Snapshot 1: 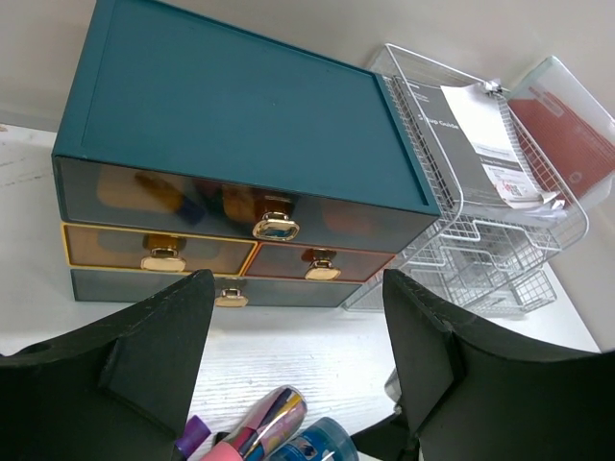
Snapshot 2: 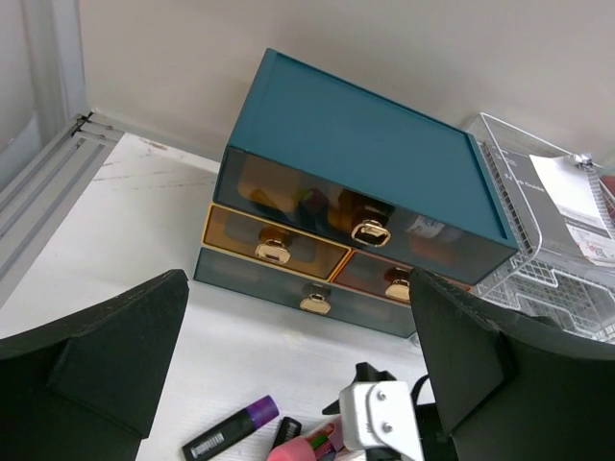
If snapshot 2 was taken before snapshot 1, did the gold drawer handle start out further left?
no
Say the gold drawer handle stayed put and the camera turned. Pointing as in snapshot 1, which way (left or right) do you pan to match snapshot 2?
left
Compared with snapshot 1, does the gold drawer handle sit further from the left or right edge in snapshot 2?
left
